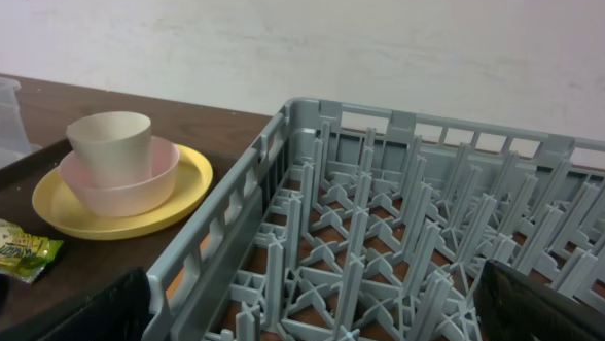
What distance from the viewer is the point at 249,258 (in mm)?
317

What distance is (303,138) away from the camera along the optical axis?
0.445 meters

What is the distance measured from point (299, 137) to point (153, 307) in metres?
0.298

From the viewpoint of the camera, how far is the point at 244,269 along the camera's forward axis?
0.998 feet

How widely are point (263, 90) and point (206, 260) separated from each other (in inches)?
16.81

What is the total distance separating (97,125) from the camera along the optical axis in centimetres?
35.1

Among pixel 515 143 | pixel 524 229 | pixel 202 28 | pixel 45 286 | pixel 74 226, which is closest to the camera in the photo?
pixel 45 286

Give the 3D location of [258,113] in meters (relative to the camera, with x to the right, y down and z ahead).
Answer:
(-0.082, -0.107, 0.633)

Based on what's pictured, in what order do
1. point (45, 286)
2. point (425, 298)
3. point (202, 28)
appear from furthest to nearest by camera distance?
point (202, 28) > point (45, 286) > point (425, 298)

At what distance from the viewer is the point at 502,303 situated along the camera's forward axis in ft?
0.254

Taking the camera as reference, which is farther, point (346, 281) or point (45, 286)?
point (45, 286)

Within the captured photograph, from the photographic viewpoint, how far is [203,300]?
22.9 centimetres

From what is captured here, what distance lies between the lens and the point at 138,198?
1.110 ft

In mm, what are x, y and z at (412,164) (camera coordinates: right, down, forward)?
(129, -7, 390)

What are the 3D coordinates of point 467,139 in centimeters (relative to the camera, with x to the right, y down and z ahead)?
(25.5, -4.8, 50.9)

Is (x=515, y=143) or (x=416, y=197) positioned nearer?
(x=416, y=197)

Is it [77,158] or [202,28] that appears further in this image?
[202,28]

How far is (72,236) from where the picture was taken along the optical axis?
328 mm

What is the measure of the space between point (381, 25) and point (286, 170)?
27.8cm

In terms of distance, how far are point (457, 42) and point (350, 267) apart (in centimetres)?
43.3

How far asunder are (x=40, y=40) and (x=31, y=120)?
235 millimetres

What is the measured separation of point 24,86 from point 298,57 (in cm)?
57.1

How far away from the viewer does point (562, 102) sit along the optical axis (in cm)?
50.1
